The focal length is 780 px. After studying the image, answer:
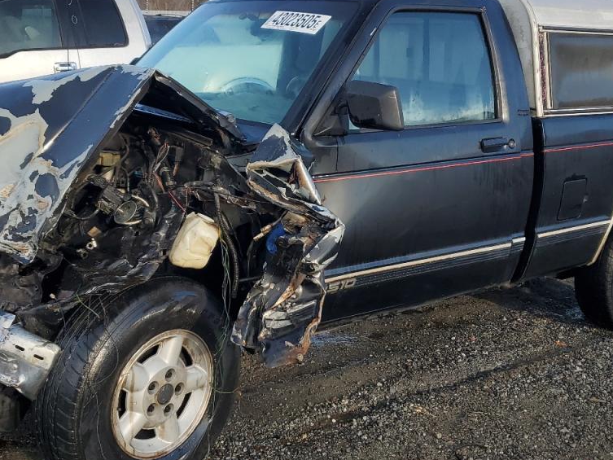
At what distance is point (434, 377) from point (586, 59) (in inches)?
81.2

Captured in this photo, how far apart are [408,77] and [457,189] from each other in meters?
0.62

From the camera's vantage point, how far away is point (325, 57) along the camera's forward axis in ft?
11.9

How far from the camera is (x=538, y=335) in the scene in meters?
5.26

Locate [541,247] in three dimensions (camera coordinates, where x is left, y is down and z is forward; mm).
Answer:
(-1350, 103, 4555)

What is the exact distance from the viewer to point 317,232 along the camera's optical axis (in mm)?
3073

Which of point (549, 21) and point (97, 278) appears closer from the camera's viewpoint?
point (97, 278)

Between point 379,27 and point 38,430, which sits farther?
point 379,27

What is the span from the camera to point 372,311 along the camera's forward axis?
3.92 metres

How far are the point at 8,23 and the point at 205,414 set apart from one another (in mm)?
6047

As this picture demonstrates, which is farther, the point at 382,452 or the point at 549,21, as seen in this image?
the point at 549,21

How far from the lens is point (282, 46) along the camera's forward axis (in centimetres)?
387

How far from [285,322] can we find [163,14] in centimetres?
1238

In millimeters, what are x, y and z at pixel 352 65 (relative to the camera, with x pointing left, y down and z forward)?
(-208, -755, 3607)

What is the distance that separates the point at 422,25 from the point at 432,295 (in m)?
1.41

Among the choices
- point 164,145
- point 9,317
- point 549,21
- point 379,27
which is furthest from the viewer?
point 549,21

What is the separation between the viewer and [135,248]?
9.74 ft

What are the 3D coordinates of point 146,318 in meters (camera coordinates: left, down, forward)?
(0.60, 0.33, 2.90)

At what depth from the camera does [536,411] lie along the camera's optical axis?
4134 millimetres

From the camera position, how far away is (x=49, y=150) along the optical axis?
2662mm

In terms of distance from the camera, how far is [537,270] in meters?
4.66

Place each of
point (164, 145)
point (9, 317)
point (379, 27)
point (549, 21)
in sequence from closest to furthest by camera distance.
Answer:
point (9, 317)
point (164, 145)
point (379, 27)
point (549, 21)

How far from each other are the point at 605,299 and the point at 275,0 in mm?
2819
